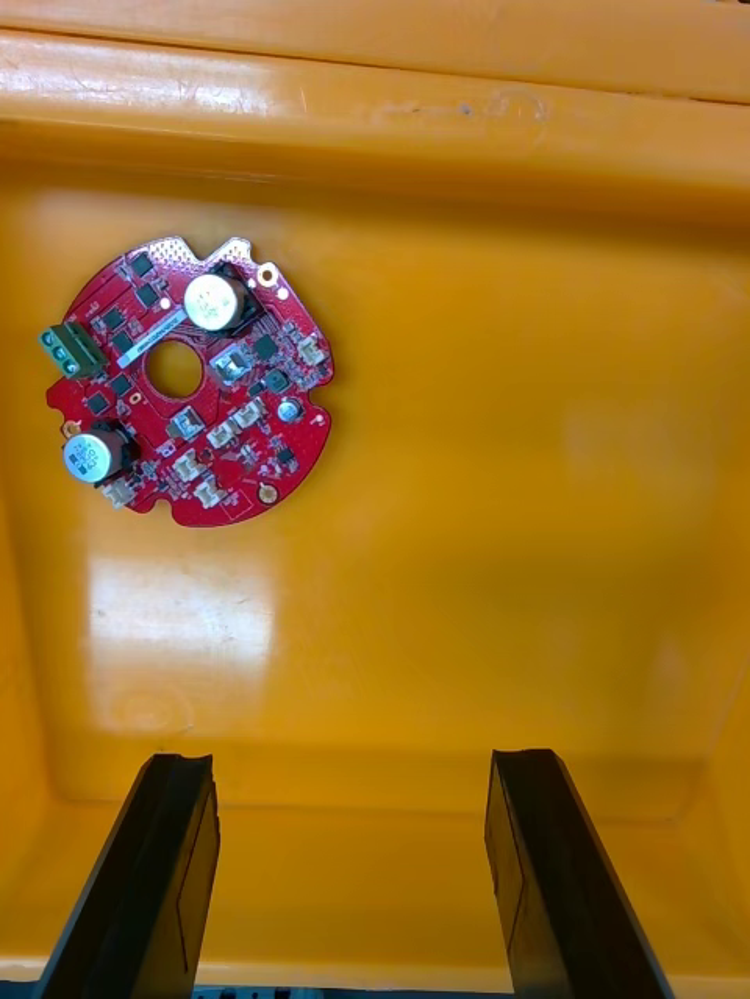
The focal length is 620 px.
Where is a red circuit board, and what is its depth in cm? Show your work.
Position in the image: (253, 470)
Opposite edges: (111, 262), (274, 504)
Apparent size = √((274 - 111)² + (504 - 262)²) = 292 px
Real size ≈ 9.2 cm
Distance from the camera = focal length · real size / apparent size = 620 · 9.2 / 292 = 19.5 cm
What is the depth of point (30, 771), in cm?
27.0
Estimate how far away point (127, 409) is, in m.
0.201
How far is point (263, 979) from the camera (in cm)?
23.7
